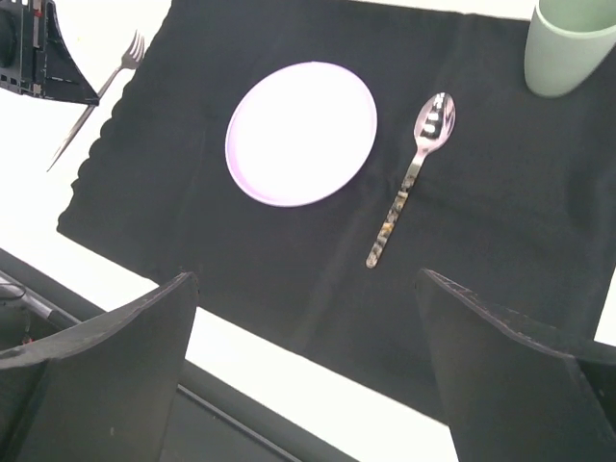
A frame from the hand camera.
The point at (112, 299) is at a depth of 52.2 cm.
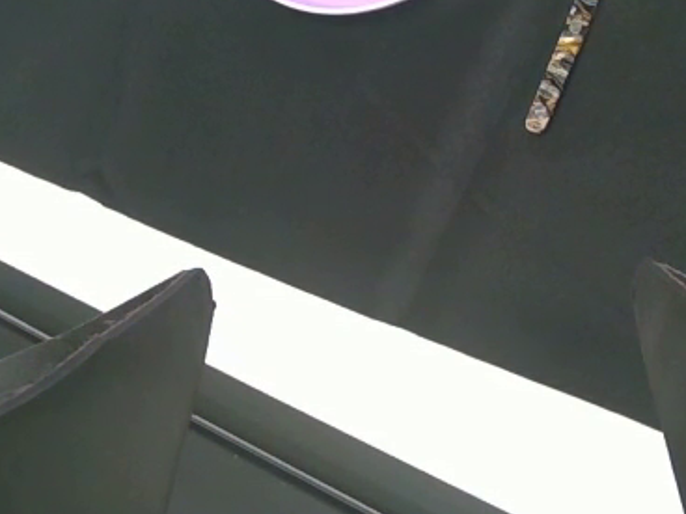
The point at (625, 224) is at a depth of 34.3 cm.
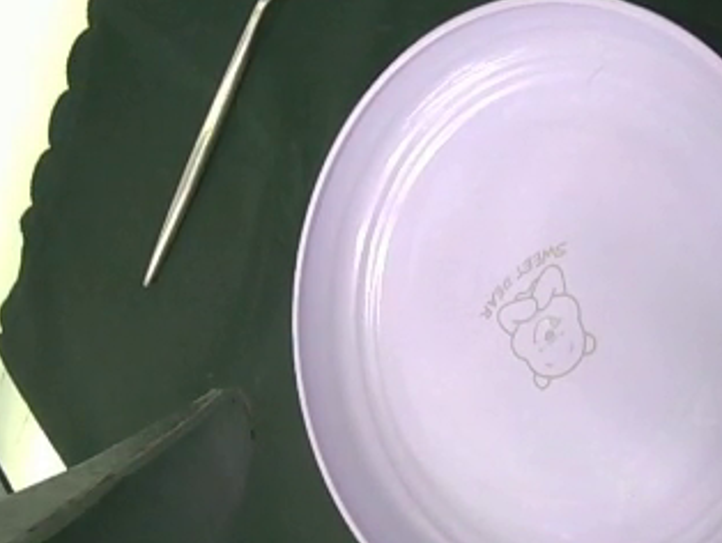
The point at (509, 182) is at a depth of 29.8 cm.
